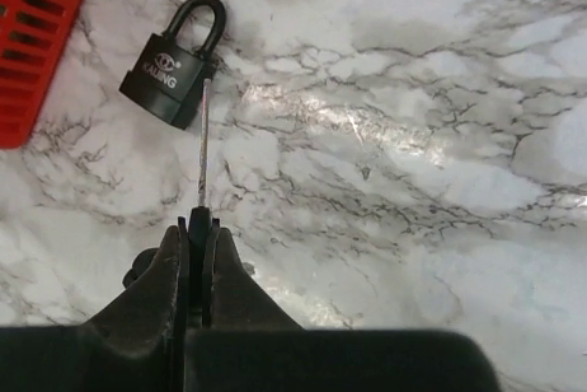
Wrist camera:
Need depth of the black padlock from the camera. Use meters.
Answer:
Looks like 0.329 m.
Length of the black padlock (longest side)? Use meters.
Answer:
Somewhere around 0.086 m.
